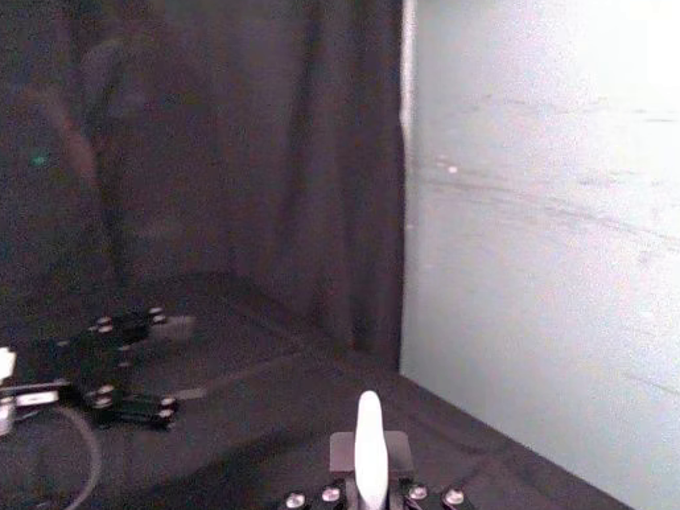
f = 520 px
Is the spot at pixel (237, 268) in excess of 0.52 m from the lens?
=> yes
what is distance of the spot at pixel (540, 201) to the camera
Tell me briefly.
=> Close to 0.745 m.
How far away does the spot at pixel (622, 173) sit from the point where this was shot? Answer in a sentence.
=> I'd estimate 0.652 m.
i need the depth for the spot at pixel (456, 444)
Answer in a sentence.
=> It's roughly 0.467 m from the lens.
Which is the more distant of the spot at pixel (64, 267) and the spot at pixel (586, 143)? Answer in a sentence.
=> That would be the spot at pixel (64, 267).
